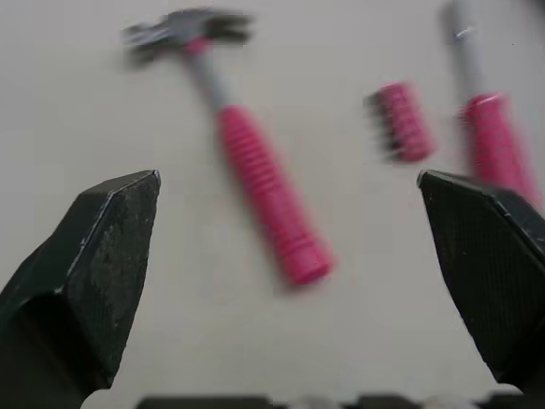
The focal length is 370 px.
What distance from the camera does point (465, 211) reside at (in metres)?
0.077

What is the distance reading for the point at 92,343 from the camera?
0.060 meters

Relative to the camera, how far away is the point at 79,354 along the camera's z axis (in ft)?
0.198

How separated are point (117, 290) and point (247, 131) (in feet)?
0.535

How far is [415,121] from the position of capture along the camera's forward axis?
230mm

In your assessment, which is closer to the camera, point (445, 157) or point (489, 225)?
point (489, 225)

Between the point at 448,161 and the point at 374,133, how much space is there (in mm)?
47

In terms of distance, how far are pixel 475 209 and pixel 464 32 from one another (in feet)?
0.853

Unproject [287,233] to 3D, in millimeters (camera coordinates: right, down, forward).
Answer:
(8, 15, 188)

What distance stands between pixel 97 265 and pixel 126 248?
12mm

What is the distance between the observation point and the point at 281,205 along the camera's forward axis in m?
0.195

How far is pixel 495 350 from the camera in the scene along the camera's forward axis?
0.067m

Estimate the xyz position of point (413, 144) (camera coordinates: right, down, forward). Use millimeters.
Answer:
(85, -36, 220)

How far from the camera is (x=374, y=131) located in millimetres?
230

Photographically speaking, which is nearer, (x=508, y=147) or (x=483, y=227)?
(x=483, y=227)

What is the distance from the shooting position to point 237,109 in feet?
0.758

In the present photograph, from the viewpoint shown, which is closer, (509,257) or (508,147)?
(509,257)

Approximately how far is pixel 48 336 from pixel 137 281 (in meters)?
0.025

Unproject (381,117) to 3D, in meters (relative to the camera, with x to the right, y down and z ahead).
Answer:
(0.070, -0.056, 0.236)

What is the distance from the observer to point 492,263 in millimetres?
68
